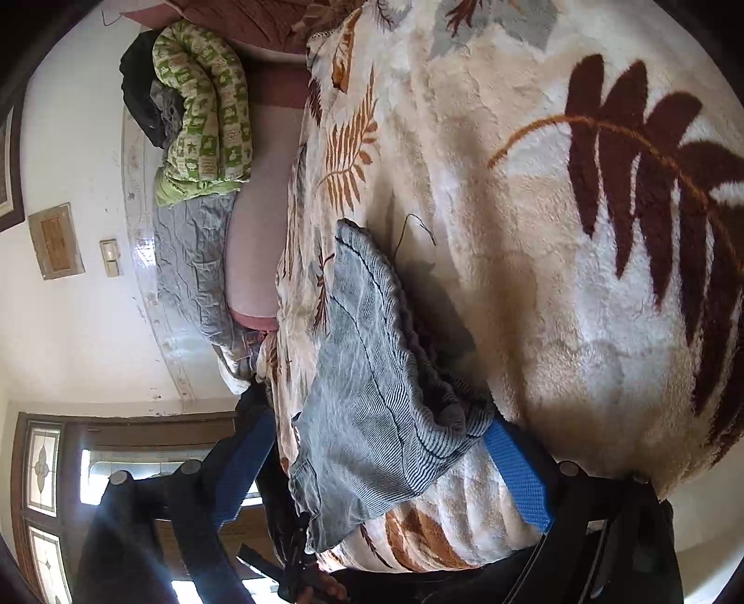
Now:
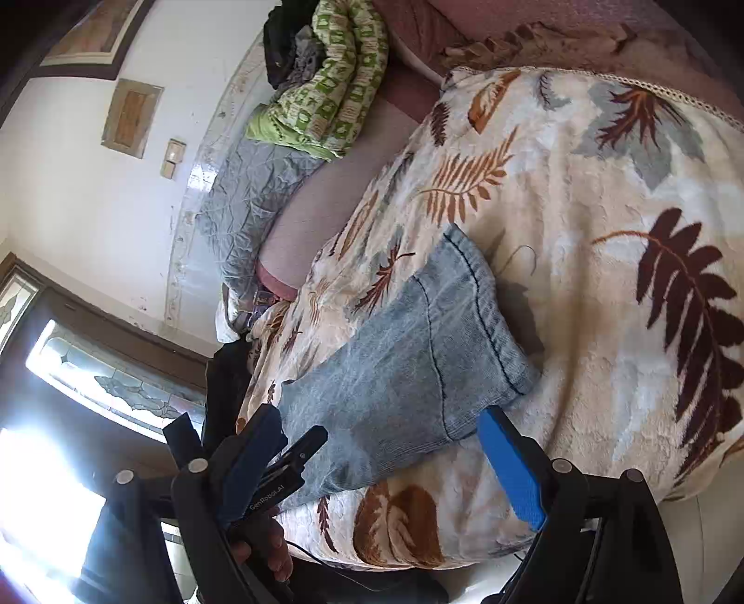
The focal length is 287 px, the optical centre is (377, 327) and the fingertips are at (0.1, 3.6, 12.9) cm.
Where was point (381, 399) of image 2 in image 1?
[354, 438]
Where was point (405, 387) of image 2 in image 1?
[367, 427]
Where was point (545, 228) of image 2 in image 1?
[429, 172]
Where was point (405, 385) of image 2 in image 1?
[366, 425]
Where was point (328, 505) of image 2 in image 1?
[367, 531]
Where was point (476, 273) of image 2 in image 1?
[375, 276]
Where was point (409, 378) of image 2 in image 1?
[368, 417]
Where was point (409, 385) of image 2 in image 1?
[369, 425]
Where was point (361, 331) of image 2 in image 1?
[321, 359]
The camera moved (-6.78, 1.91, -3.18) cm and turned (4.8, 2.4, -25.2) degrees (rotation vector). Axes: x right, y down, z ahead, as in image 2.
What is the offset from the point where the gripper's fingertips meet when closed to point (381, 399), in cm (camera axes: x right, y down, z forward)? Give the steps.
In image 1: (354, 438)
Lens distortion: small
With the camera's turn undone = (354, 438) rotated by (-4.8, -2.4, 25.2) degrees = (289, 443)
Shift in x = 289 - 381 = -92 px
Pixels from centre = 289 - 377 = -88 px
Depth = (focal length · move right - pixels from centre · move ahead) / shift = (287 · (-6.78) - (-88) · (-3.18)) / (-92) = (-1945.86 - 279.84) / (-92) = -2225.7 / (-92) = 24.2 cm
Right of the camera = (x - centre x) · depth / focal length = (381 - 377) · 24.2 / 287 = 0.3 cm
Down from the camera = (y - centre y) · depth / focal length = (399 - 327) · 24.2 / 287 = 6.1 cm
Offset = (right, down, depth) - fingertips = (0.3, 6.1, 24.2) - (0.1, 3.6, 12.9) = (0.2, 2.5, 11.3) cm
Between the fingers? no
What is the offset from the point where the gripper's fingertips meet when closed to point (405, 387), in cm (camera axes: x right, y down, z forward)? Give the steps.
In image 1: (367, 427)
Lens distortion: small
With the camera's turn undone = (367, 427) rotated by (-4.8, -2.4, 25.2) degrees = (306, 438)
Shift in x = 306 - 405 = -99 px
Pixels from centre = 306 - 377 = -71 px
Depth = (focal length · move right - pixels from centre · move ahead) / shift = (287 · (-6.78) - (-71) · (-3.18)) / (-99) = (-1945.86 - 225.78) / (-99) = -2171.64 / (-99) = 21.9 cm
Right of the camera = (x - centre x) · depth / focal length = (405 - 377) · 21.9 / 287 = 2.1 cm
Down from the camera = (y - centre y) · depth / focal length = (387 - 327) · 21.9 / 287 = 4.6 cm
Offset = (right, down, depth) - fingertips = (2.1, 4.6, 21.9) - (0.1, 3.6, 12.9) = (2.0, 1.0, 9.0) cm
Between the fingers? no
